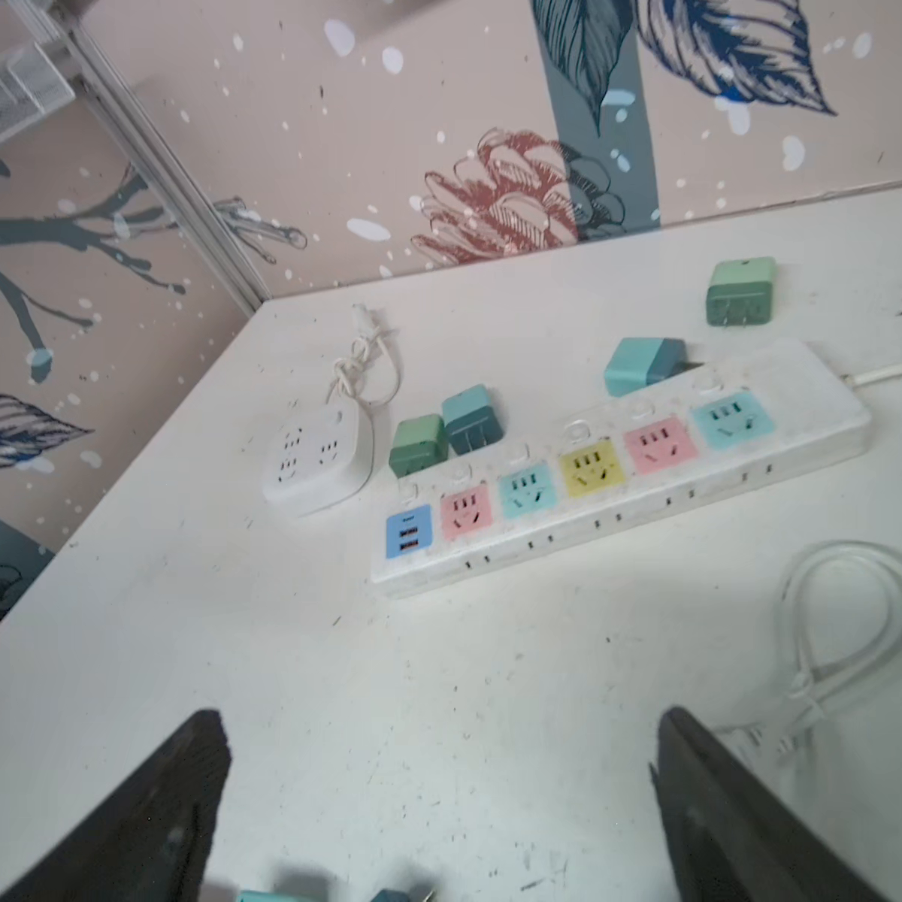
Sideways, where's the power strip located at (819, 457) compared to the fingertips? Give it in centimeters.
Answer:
21.2 centimeters to the right
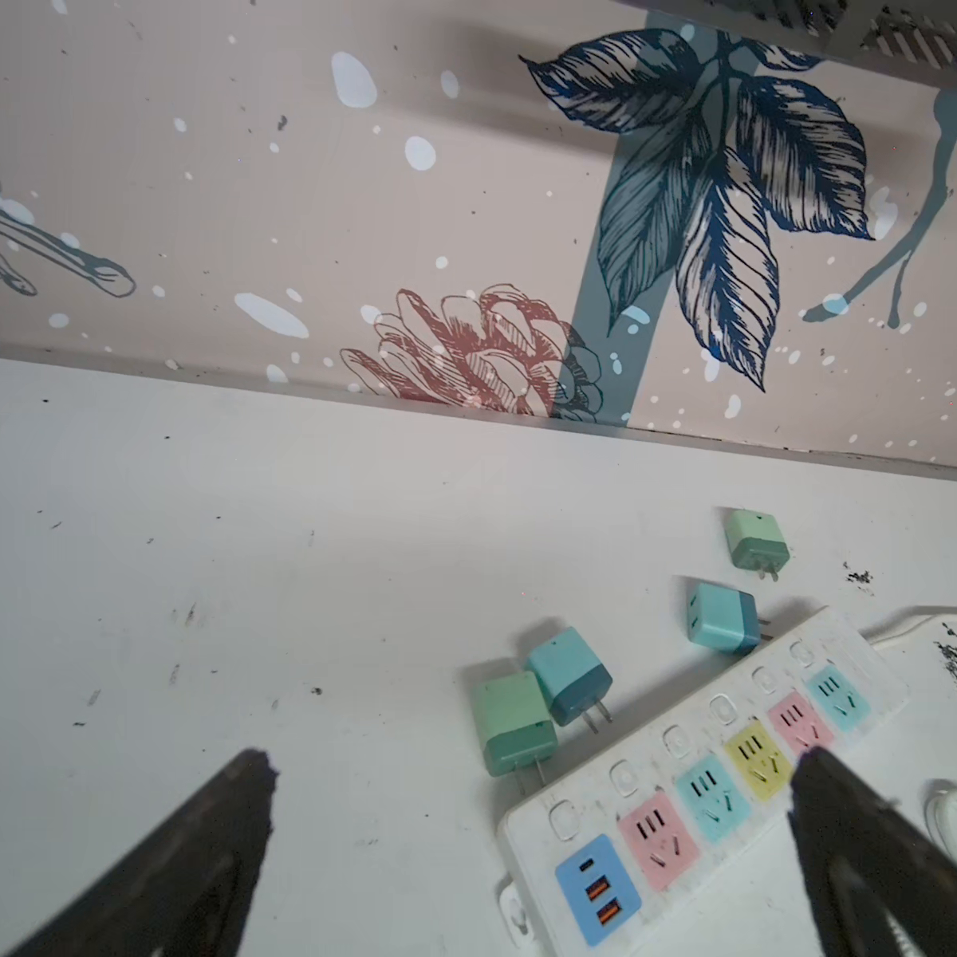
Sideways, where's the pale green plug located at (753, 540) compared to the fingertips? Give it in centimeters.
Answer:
19.7 centimeters to the right
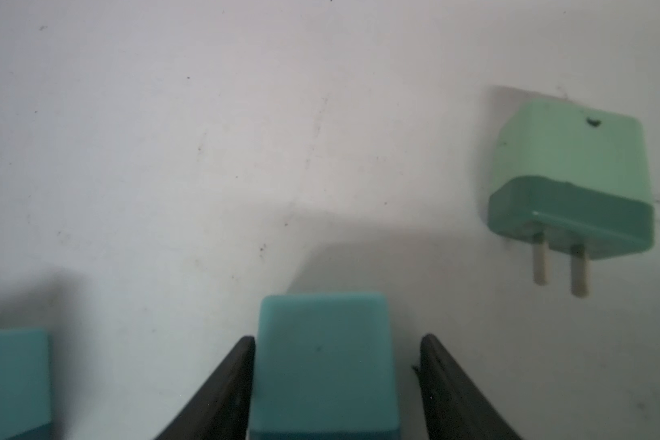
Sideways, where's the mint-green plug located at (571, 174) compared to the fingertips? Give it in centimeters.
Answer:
7.7 centimeters to the right
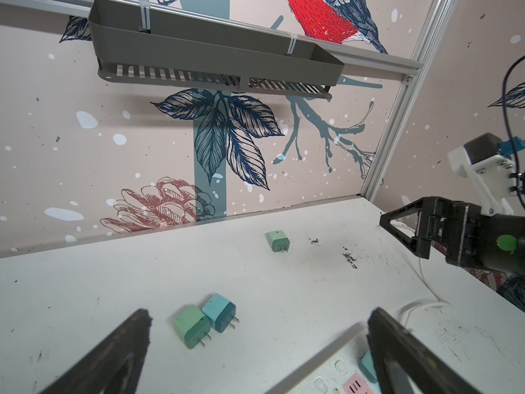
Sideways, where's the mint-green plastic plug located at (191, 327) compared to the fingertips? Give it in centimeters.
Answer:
9.9 centimeters to the left
